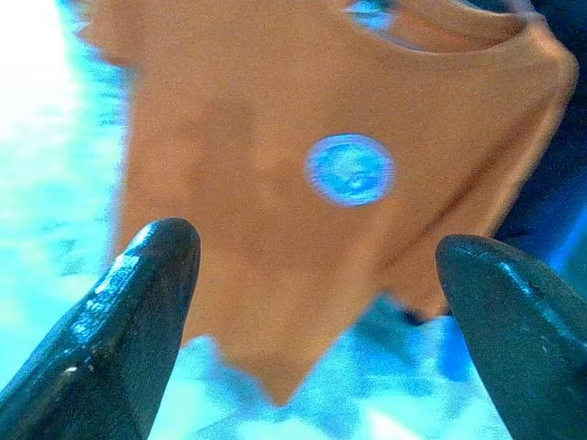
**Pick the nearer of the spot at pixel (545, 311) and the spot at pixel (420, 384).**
the spot at pixel (545, 311)

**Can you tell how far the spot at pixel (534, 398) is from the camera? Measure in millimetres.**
roughly 68 mm

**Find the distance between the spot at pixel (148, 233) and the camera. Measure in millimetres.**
roughly 87 mm

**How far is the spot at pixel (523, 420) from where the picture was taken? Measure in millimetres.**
roughly 71 mm

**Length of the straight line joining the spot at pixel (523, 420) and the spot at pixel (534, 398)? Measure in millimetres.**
roughly 7 mm

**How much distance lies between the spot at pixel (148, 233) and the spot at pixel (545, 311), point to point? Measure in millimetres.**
roughly 83 mm

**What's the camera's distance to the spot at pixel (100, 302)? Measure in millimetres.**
roughly 65 mm

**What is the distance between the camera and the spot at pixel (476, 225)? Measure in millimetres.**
roughly 346 mm

